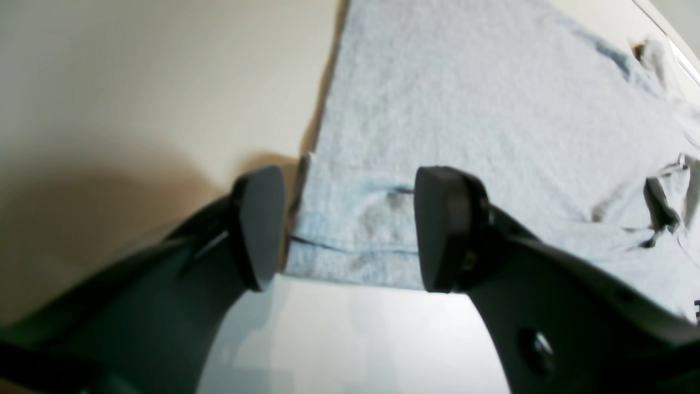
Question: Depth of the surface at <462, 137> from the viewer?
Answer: Roughly 25 centimeters

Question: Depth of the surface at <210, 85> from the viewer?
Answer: Roughly 19 centimeters

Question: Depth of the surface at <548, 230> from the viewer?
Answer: Roughly 26 centimeters

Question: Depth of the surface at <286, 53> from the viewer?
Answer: Roughly 21 centimeters

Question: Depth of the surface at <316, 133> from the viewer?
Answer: Roughly 21 centimeters

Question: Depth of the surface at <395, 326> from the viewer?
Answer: Roughly 19 centimeters

